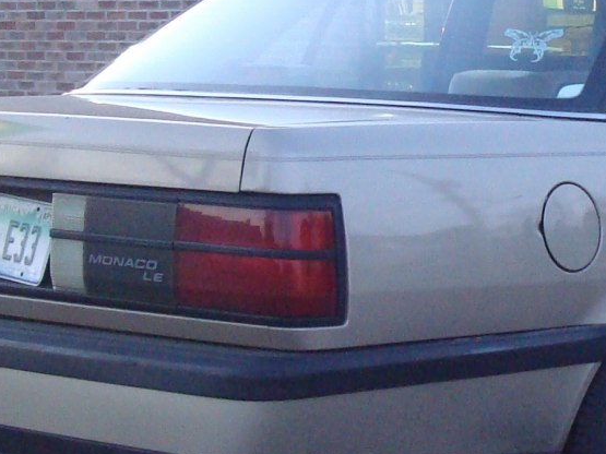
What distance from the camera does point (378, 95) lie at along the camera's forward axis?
454cm

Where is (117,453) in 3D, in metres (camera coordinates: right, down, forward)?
(-0.36, 0.44, 3.81)

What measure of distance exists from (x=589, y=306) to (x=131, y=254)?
3.19 ft

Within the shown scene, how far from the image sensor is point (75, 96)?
495 cm

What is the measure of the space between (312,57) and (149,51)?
582 mm

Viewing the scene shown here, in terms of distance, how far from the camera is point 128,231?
12.8ft

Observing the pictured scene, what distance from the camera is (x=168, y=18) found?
14.8 metres

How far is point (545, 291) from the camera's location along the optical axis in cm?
397

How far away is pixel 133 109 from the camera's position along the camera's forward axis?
4381 mm

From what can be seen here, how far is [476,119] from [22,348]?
1.06 metres

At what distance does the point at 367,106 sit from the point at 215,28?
93 cm

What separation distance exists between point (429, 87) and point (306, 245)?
39.1 inches

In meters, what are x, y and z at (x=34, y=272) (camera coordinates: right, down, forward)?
(-0.56, 0.09, 4.07)

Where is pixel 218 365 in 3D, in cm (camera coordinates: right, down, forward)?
(-16, 26, 367)

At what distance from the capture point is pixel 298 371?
364 cm

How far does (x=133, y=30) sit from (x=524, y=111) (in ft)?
36.0

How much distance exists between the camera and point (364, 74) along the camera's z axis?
467cm

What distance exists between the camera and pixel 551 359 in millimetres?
3977
